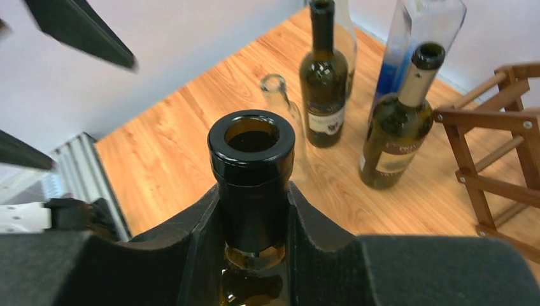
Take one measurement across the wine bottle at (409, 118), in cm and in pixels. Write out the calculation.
Actual span ≈ 7.0 cm
Endpoints: (379, 100), (429, 130)
Span in the image = √((429 - 379)² + (130 - 100)²) = 58 px
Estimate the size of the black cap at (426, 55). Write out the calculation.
Actual span ≈ 2.7 cm
Endpoints: (415, 51), (443, 61)
Span in the image = √((443 - 415)² + (61 - 51)²) = 30 px
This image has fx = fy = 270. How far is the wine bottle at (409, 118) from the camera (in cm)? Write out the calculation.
Depth = focal length · actual span / span in the image = 270 · 7.0 / 58 = 32.6 cm
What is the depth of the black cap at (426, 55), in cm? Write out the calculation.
Depth = focal length · actual span / span in the image = 270 · 2.7 / 30 = 24.3 cm
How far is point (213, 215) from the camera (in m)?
0.10
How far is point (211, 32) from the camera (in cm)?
70.6
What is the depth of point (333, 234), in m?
0.08
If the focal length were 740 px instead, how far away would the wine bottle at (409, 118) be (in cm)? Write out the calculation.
Depth = focal length · actual span / span in the image = 740 · 7.0 / 58 = 89.3 cm
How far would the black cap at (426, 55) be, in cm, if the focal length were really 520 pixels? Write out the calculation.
Depth = focal length · actual span / span in the image = 520 · 2.7 / 30 = 46.8 cm
